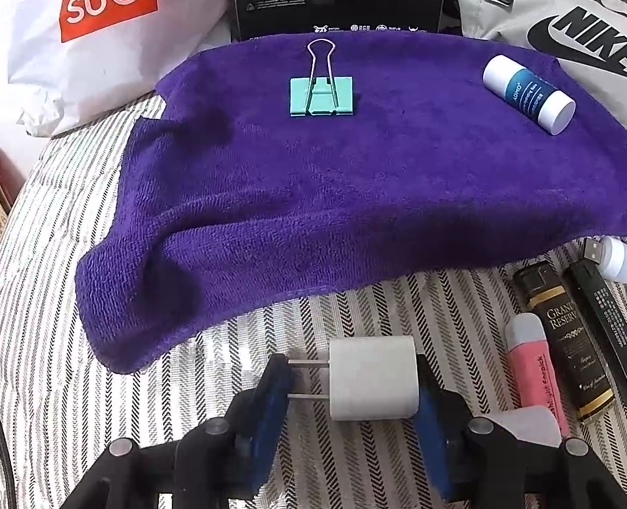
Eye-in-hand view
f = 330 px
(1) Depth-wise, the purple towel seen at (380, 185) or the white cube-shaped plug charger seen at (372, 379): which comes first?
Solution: The white cube-shaped plug charger.
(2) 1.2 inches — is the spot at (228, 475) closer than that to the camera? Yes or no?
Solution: No.
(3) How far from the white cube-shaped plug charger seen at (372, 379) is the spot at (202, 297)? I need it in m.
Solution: Around 0.07 metres.
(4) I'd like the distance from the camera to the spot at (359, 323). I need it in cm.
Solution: Around 13 centimetres.
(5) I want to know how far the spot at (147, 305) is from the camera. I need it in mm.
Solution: Around 106 millimetres.
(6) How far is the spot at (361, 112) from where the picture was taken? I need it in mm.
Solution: Around 203 millimetres.
